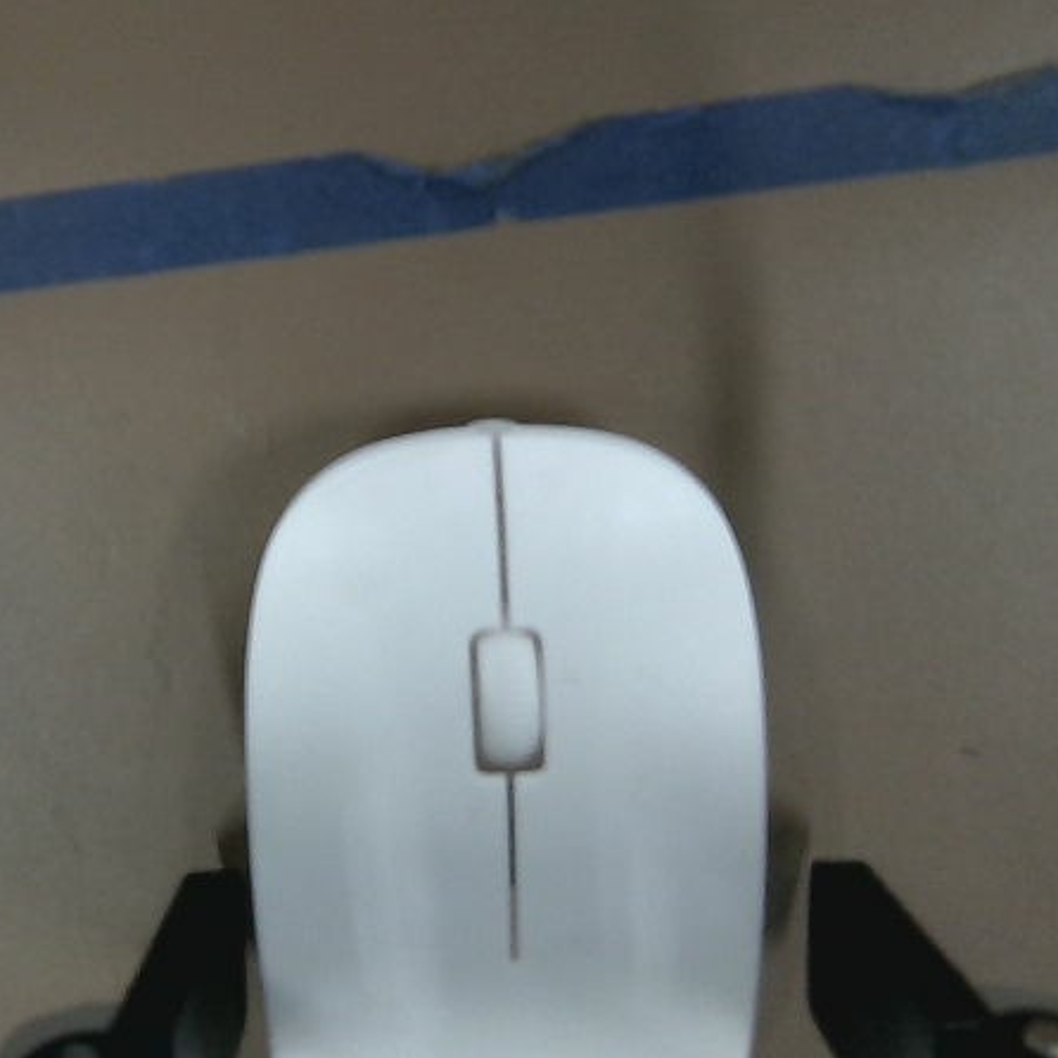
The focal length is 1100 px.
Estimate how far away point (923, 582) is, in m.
0.138
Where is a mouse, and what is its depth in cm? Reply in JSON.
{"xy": [506, 703], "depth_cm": 12.4}
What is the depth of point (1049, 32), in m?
0.119
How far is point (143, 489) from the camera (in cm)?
13.2
